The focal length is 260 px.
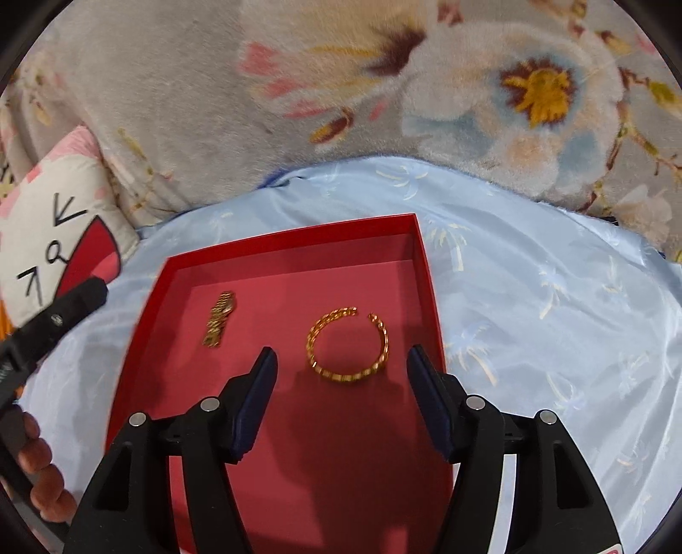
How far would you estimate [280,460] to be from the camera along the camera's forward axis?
14.5 cm

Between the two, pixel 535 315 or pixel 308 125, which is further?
pixel 308 125

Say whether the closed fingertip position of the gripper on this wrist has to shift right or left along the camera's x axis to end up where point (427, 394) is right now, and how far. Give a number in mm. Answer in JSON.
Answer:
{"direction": "right", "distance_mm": 30}

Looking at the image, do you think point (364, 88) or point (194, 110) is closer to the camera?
point (364, 88)

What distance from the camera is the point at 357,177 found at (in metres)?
0.245

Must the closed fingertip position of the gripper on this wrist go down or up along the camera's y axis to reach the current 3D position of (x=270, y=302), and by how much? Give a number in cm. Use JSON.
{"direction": "up", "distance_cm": 2.3}

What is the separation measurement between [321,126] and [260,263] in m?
0.144

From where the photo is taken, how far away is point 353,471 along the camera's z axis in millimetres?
134

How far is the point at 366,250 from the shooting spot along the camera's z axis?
0.211 m

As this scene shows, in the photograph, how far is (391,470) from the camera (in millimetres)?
130

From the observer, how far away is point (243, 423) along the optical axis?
70mm

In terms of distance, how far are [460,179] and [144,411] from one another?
35.9 cm

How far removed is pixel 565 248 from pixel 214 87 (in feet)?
1.203

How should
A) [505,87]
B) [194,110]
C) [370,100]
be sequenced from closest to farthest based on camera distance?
[505,87], [370,100], [194,110]

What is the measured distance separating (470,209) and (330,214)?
129 mm

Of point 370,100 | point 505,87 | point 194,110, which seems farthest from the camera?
point 194,110

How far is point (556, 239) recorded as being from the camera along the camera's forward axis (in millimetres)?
177

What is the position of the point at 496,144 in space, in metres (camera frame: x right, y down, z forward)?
(0.139, -0.128, 0.183)

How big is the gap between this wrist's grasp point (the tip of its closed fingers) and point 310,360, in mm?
60

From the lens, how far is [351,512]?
0.117 metres

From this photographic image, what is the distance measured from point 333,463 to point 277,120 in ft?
0.968

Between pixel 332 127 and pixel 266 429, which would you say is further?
pixel 332 127

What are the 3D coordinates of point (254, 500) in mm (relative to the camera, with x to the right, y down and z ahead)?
(-60, 145, 127)

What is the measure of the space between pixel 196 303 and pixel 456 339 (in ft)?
0.808

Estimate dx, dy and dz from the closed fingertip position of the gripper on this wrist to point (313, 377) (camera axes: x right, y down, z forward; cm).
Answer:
(-2.1, 2.8, 4.8)

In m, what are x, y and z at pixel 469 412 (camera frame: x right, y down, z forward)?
(0.039, 0.039, 0.069)

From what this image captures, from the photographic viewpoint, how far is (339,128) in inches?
8.62
